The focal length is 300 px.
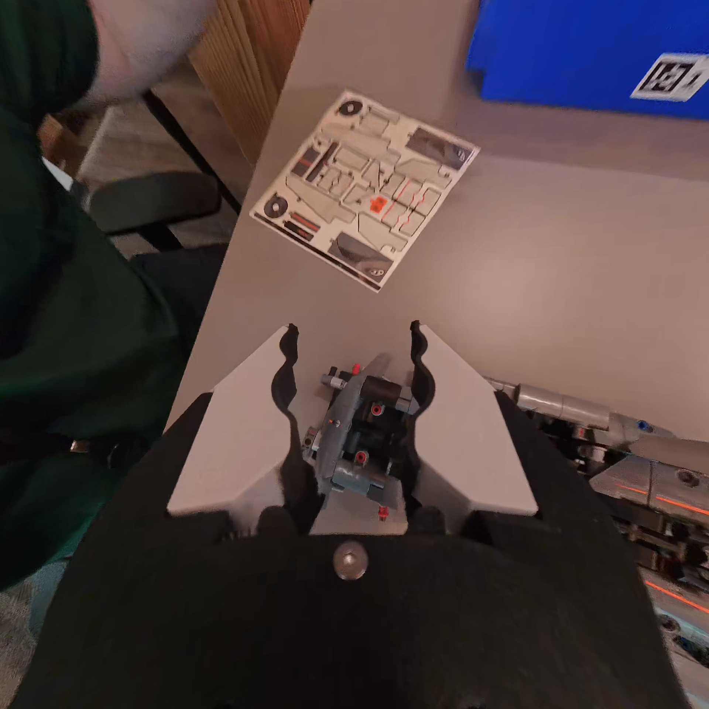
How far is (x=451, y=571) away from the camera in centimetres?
4.8

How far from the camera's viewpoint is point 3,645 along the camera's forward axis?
1.064m

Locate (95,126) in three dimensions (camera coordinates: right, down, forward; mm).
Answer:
(-1301, -1149, 1496)

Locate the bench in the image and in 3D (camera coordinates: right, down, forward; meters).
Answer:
(537, 287), at (0.146, -0.053, 0.237)

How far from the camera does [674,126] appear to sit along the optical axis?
246mm

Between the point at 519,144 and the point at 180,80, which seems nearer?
the point at 519,144

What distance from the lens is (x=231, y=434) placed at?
76mm

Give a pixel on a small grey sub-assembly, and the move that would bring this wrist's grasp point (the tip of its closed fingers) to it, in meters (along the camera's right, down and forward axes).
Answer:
(356, 433), offset (0.001, 0.068, 0.048)

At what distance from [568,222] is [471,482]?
0.269 m

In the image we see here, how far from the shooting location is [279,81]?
0.526m

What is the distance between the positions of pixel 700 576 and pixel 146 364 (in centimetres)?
41.0

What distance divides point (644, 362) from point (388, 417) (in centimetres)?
19.3

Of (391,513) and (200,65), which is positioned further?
(200,65)

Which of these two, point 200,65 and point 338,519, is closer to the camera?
point 338,519

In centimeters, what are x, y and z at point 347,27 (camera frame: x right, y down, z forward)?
(-0.8, -34.3, 31.2)

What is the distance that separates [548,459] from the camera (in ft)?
0.234

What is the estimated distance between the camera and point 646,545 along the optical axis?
141 mm

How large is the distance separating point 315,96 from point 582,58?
0.228 meters

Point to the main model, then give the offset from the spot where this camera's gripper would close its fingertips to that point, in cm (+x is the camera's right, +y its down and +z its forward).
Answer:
(621,479), offset (13.4, 7.8, -0.2)

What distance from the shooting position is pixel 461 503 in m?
0.064
